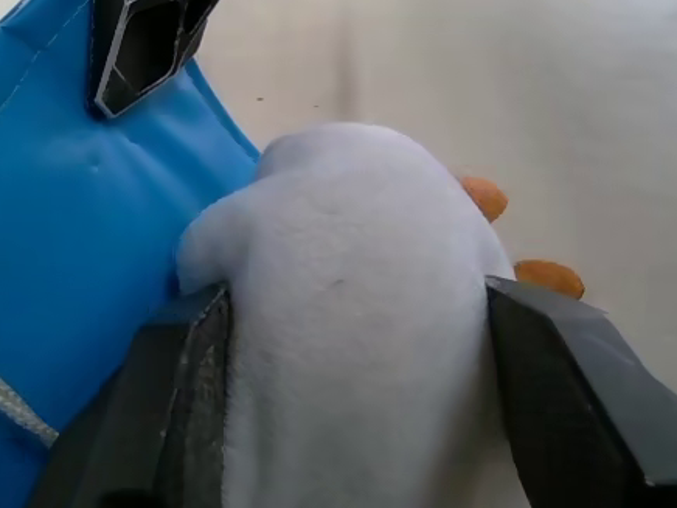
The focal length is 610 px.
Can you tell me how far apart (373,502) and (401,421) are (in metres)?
0.011

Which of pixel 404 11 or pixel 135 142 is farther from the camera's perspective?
pixel 404 11

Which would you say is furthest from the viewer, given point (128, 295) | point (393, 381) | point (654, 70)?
point (654, 70)

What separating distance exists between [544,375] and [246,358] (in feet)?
0.125

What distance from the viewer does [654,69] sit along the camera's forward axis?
0.210m

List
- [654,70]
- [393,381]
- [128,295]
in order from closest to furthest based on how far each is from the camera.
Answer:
[393,381] → [128,295] → [654,70]

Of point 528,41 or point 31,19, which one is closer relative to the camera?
point 31,19

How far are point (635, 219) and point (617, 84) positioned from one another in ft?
0.209

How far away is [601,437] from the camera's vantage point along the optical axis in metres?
0.063

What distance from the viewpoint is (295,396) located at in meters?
0.078

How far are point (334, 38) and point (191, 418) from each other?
0.209 meters

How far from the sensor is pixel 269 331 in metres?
0.082

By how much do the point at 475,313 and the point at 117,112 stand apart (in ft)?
0.246

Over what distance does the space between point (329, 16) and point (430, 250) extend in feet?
0.662

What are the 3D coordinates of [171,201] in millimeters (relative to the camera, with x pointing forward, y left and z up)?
(122, 34, 11)

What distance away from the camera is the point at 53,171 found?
9.6 centimetres

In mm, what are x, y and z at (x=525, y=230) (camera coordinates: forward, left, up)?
(166, -50, 6)

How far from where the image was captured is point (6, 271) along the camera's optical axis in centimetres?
8.2

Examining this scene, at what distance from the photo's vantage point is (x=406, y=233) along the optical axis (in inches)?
3.40

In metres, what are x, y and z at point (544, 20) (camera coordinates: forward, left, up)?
(0.238, -0.080, 0.090)

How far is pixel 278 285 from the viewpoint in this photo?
0.279 ft

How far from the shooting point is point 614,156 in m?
0.183
